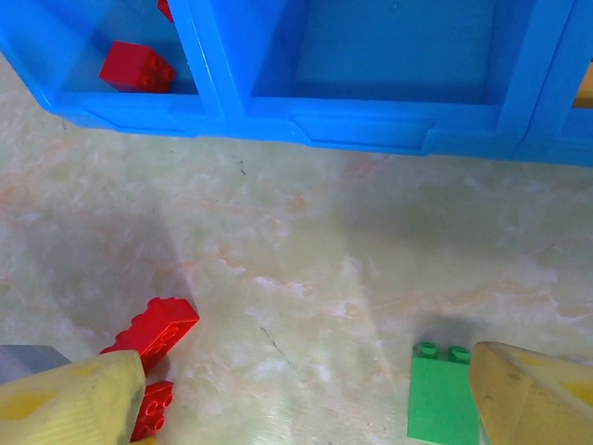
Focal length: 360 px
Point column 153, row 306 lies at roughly 23 centimetres from the camera.
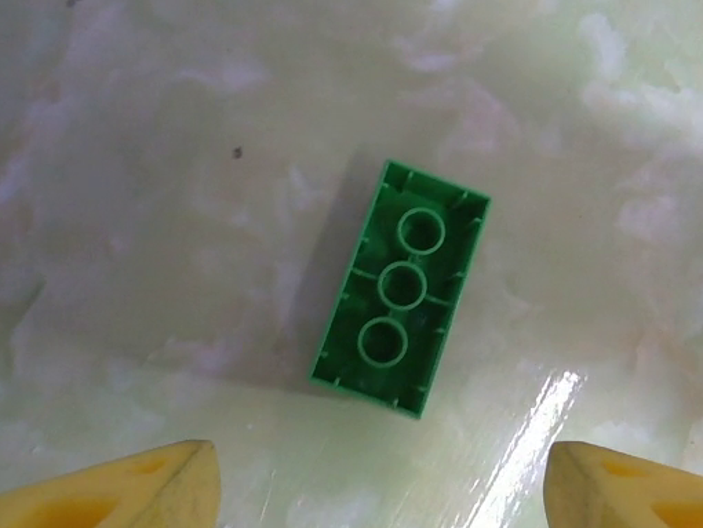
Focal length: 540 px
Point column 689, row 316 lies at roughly 17 centimetres from the camera.
